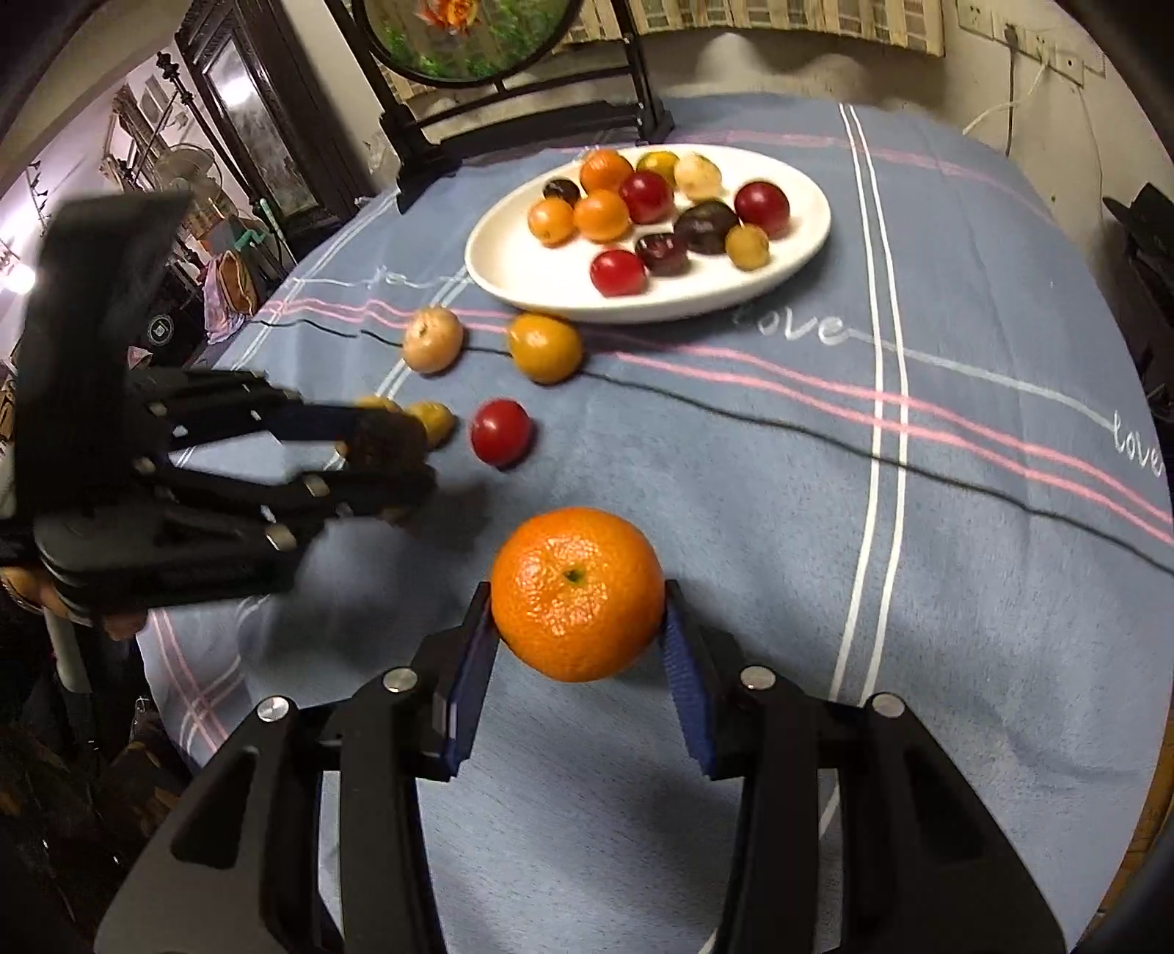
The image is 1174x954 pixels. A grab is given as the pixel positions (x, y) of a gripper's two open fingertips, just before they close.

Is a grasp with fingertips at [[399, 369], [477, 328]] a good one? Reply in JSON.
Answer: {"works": true}

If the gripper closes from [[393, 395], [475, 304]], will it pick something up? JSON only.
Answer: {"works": false, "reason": "blocked"}

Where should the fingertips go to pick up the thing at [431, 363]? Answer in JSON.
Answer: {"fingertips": [[400, 367], [475, 324]]}

